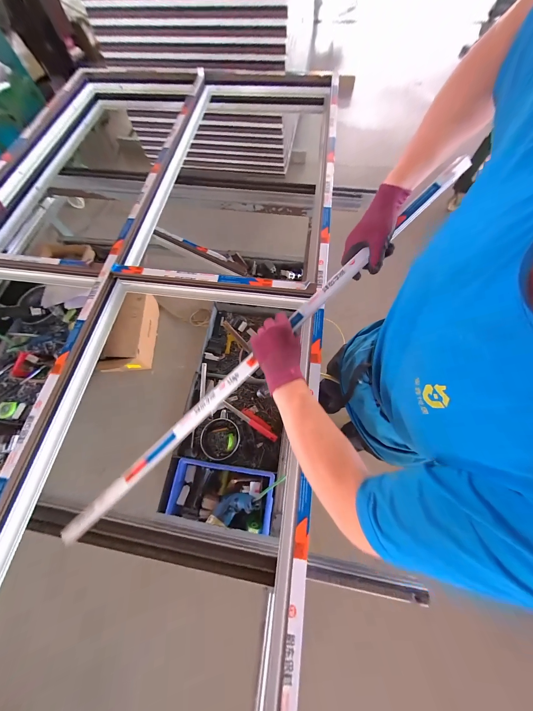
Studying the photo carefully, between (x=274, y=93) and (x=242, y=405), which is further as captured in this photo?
(x=274, y=93)

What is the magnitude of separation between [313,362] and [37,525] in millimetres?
773

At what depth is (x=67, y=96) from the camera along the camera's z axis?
3.488 ft

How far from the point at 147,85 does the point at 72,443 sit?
184.7 cm

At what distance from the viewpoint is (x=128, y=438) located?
1308 millimetres

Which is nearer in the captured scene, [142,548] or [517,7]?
[517,7]

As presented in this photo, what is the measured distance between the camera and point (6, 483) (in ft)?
1.633

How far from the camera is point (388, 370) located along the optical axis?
0.385m

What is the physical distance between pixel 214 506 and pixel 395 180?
39.62 inches

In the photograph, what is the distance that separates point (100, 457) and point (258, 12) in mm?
2668

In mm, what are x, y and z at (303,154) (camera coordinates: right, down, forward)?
(352, -1898, 2231)

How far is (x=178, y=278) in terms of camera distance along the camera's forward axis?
67.2 centimetres

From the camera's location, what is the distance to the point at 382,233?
454 millimetres

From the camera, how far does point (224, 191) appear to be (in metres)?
1.023

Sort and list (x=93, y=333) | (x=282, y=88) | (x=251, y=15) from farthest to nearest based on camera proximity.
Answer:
(x=251, y=15), (x=282, y=88), (x=93, y=333)

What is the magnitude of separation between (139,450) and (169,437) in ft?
3.392

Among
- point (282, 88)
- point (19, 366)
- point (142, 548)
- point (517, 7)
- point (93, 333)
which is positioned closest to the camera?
point (517, 7)

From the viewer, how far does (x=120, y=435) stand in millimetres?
1277

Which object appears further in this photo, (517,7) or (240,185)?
(240,185)

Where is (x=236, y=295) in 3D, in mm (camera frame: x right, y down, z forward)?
(-91, -182, 712)

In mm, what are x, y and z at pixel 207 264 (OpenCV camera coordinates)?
(-292, -451, 1167)

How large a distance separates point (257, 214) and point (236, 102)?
64.9 centimetres

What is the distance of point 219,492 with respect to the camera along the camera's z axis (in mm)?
864
